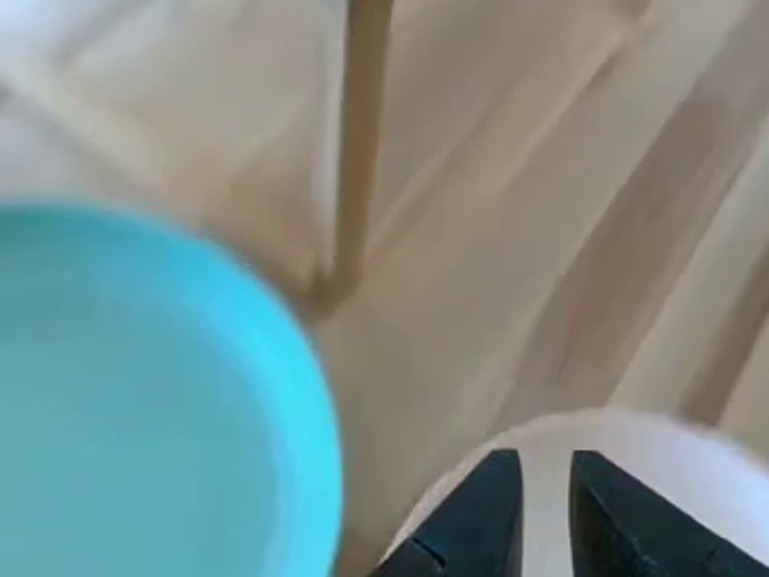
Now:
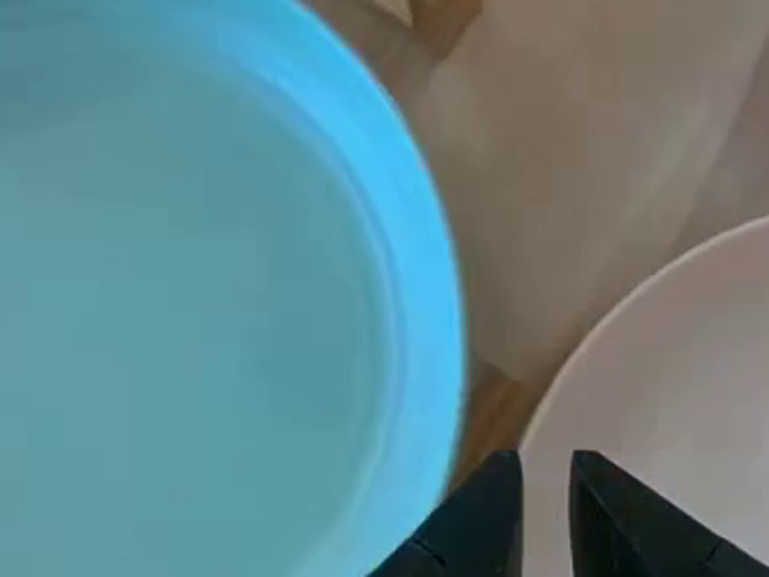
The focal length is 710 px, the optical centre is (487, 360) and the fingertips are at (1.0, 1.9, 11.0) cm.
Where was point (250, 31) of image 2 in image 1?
[196, 282]
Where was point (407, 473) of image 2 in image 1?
out of view
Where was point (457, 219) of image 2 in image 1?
[341, 411]
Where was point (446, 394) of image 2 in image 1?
[323, 544]
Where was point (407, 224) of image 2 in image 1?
[301, 416]
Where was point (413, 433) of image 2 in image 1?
[293, 571]
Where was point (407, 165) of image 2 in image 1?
[304, 372]
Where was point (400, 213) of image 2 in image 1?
[297, 409]
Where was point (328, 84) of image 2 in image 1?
[253, 322]
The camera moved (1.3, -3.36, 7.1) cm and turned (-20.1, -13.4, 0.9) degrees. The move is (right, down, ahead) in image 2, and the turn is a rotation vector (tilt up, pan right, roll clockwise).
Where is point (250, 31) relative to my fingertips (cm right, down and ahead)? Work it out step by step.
In image 1: (196, 282)
Lens distortion: small
With the camera's turn undone = (196, 282) rotated by (20.1, 13.4, -0.9) degrees = (355, 26)
Disparity in x = 355 − 250 = 105 px
Pixels from centre = 355 − 487 = -132 px
Depth = (focal length × move right − pixels from centre × move ahead) ÷ disparity = (710 × 1.3 − (-132) × 7.1) ÷ 105 = (923 − (-937.2)) ÷ 105 = 1860.2 ÷ 105 = 17.7 cm
Right of the camera = (x − centre x) × depth ÷ focal length = (250 − 487) × 17.7 ÷ 710 = -5.9 cm
Down from the camera = (y − centre y) × depth ÷ focal length = (31 − 360) × 17.7 ÷ 710 = -8.2 cm
Offset = (right, down, depth) − fingertips = (-5.9, -8.2, 17.7) − (1.0, 1.9, 11.0) = (-6.9, -10.1, 6.7) cm
Between the fingers? no
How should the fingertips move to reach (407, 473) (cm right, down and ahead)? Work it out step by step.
In image 1: out of view, so can't triangulate
Depth by eye ≈ 17.3 cm
Right of the camera = (x − centre x) × depth ÷ focal length = (407 − 487) × 17.3 ÷ 710 = -1.9 cm
Down from the camera = (y − centre y) × depth ÷ focal length = (473 − 360) × 17.3 ÷ 710 = 2.8 cm
Offset = (right, down, depth) − fingertips = (-1.9, 2.8, 17.3) − (1.0, 1.9, 11.0) = (-2.9, 0.9, 6.3) cm
Between the fingers? no
